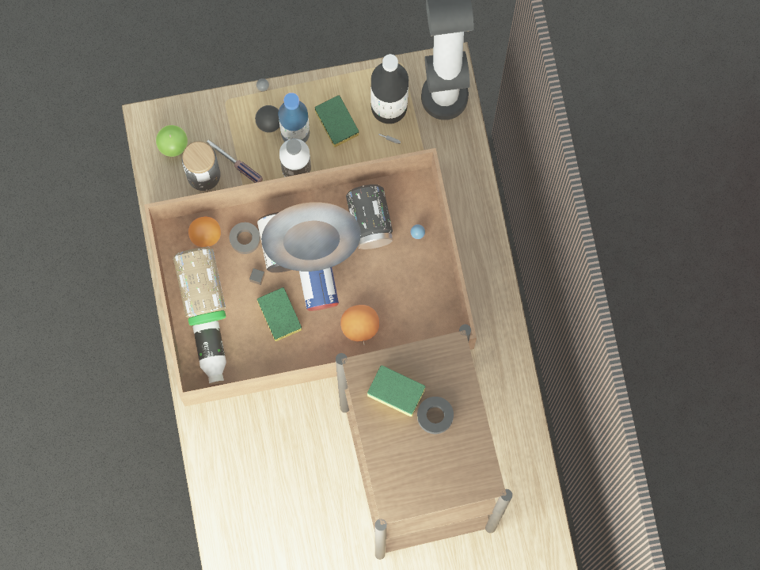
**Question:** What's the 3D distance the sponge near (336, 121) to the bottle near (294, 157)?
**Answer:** Roughly 0.18 meters.

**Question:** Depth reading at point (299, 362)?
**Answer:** 4.51 meters from the camera.

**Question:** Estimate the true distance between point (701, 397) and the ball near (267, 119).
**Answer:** Around 1.38 meters, point to point.

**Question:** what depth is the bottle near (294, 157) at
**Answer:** Looks like 4.46 meters.

